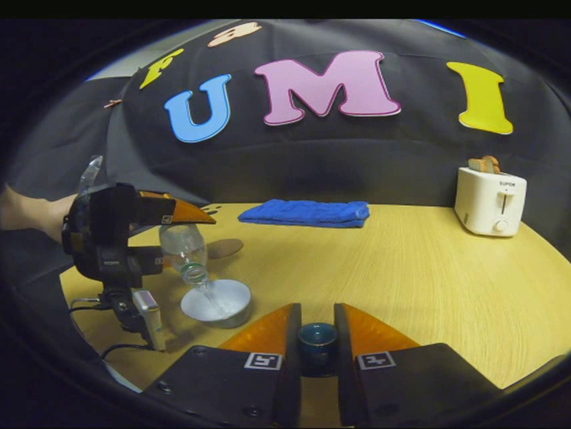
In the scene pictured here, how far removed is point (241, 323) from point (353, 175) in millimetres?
536

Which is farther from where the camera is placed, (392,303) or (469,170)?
(469,170)

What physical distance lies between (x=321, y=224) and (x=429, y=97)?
49.7 centimetres

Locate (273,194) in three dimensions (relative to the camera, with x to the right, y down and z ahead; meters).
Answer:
(-0.045, -0.079, 0.752)

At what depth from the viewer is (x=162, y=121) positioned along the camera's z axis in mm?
734

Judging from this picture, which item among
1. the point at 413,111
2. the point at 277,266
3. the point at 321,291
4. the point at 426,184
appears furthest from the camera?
the point at 426,184

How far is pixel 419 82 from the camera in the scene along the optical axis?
37.4 cm

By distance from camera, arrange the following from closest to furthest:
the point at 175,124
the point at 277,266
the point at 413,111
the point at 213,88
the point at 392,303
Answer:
the point at 392,303, the point at 277,266, the point at 413,111, the point at 213,88, the point at 175,124

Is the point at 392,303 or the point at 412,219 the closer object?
the point at 392,303

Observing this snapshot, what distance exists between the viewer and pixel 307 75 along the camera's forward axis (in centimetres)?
48.5

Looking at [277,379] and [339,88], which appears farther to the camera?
[339,88]

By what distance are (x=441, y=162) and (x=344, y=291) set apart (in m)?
0.49

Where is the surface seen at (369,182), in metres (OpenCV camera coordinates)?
(0.249, -0.111, 0.594)

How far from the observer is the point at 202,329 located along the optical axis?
0.740 ft

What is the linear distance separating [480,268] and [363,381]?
359 mm

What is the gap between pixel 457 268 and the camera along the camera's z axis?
0.843 ft

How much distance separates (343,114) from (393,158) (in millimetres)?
197

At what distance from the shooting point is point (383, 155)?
1.743ft

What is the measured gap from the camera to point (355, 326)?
0.318 ft

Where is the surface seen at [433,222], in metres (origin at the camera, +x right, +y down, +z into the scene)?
(0.375, 0.016, 0.449)

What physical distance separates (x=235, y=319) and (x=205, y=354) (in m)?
0.17

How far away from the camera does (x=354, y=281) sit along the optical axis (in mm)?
298

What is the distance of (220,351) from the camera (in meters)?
0.07
